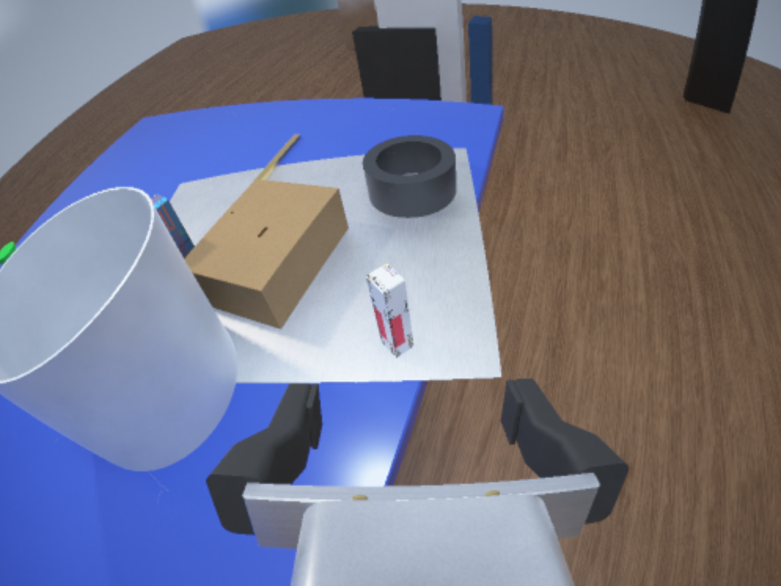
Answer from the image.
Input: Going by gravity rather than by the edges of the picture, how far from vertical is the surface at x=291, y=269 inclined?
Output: 0°
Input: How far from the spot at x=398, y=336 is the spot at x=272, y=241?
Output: 0.156 m
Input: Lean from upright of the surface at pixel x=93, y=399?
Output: 2°
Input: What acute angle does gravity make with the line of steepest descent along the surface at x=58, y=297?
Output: 2°
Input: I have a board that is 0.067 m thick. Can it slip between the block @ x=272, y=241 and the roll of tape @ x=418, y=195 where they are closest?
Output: no
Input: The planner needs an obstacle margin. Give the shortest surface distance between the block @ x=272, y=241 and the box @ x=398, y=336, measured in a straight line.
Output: 0.098 m
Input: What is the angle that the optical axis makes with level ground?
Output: 49°
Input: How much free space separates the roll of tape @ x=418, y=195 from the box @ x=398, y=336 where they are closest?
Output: 0.156 m
